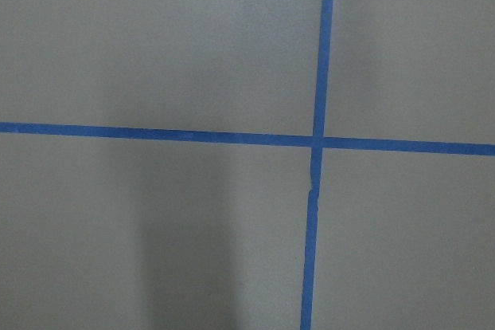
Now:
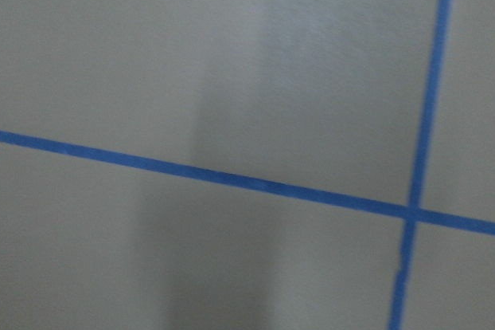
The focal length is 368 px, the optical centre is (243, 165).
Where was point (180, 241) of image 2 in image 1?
[129, 192]
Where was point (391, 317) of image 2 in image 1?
[311, 229]
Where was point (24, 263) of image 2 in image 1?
[0, 231]
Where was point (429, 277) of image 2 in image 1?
[337, 192]
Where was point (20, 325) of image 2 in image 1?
[6, 283]
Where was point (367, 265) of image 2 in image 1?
[286, 189]
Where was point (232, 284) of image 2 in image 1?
[179, 221]
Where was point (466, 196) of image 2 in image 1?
[360, 121]
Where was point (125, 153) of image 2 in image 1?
[71, 124]
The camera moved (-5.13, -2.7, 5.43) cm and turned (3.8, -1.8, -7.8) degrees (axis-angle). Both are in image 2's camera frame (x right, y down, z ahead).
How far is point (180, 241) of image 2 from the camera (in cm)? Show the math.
Same point in image 1: (129, 192)
Lens distortion: small
Without the rotation = (129, 192) rotated by (-3.8, 1.8, 7.8) degrees = (137, 201)
Parallax in x = 137 - 180 = -43 px
Pixels from centre = 137 - 243 = -106 px
Depth = (focal length * move right - pixels from centre * move ahead) / parallax = (368 * (-5.13) - (-106) * 5.43) / (-43) = (-1887.84 - (-575.58)) / (-43) = -1312.26 / (-43) = 30.5 cm
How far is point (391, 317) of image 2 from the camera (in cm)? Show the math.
Same point in image 1: (311, 229)
Lens distortion: small
Without the rotation = (311, 229) rotated by (-3.8, 1.8, 7.8) degrees = (313, 265)
Parallax in x = 313 - 391 = -78 px
Pixels from centre = 313 - 243 = 70 px
Depth = (focal length * move right - pixels from centre * move ahead) / parallax = (368 * (-5.13) - 70 * 5.43) / (-78) = (-1887.84 - 380.1) / (-78) = -2267.94 / (-78) = 29.1 cm
